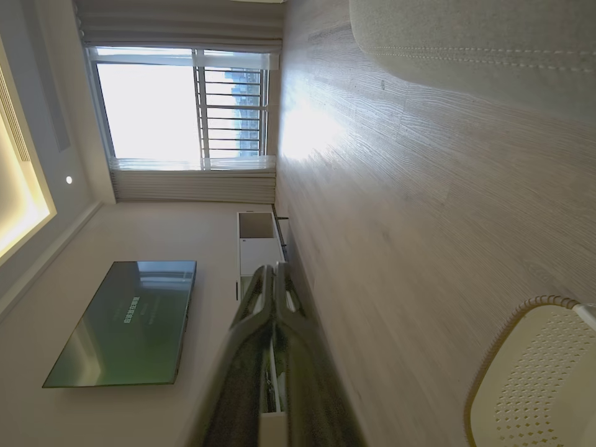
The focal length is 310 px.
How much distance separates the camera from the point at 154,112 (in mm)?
3442

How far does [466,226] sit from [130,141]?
3.82 meters

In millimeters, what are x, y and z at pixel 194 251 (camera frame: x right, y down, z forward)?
(-981, 272, 2843)

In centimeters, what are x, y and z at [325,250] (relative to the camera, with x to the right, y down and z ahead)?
(15.3, 15.9, 180.3)

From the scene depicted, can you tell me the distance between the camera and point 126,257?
2.70 meters

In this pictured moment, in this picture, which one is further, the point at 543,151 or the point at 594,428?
the point at 543,151

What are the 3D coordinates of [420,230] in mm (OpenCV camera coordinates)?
(329, 21, 864)

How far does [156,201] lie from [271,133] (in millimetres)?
1624

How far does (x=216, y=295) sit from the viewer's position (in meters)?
2.35

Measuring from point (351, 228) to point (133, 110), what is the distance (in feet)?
10.53

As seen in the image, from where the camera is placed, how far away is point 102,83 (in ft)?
10.57

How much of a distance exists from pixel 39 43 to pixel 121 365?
290.6cm

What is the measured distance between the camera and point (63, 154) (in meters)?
2.98

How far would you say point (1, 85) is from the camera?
86.18 inches

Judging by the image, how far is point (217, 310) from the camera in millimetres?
2224

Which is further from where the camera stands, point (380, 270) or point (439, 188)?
point (380, 270)

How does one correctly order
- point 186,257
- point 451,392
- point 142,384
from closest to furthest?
point 451,392, point 142,384, point 186,257

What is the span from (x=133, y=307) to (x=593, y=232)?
2.34 m

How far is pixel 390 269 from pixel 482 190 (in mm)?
459

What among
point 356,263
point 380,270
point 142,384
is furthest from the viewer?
point 142,384

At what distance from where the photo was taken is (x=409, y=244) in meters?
0.93

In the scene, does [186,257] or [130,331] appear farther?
[186,257]

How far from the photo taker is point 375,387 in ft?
3.90
